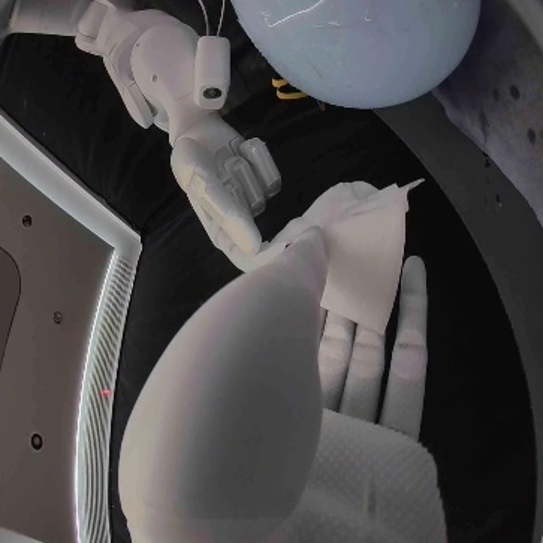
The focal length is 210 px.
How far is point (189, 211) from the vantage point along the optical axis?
3.868 feet

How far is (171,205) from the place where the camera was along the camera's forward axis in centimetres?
128.7

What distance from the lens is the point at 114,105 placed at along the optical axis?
0.766 meters

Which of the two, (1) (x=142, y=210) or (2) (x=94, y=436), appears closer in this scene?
(2) (x=94, y=436)

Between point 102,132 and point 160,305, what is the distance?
915 mm

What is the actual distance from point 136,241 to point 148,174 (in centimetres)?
51.2

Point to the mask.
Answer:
(365, 250)

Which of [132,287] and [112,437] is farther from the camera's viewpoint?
[132,287]

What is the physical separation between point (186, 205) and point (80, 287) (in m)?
0.840

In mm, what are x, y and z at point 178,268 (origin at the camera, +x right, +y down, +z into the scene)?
(-488, -20, 1006)

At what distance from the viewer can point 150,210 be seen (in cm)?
131.7

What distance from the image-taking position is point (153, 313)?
3.287 feet

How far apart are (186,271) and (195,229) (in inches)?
7.98

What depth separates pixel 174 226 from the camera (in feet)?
3.988

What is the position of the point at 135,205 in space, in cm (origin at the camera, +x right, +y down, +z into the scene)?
(-98.5, -41.2, 126.9)

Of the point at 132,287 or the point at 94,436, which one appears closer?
the point at 94,436

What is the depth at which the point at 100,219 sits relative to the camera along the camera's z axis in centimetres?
114.1

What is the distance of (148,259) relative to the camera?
4.184ft
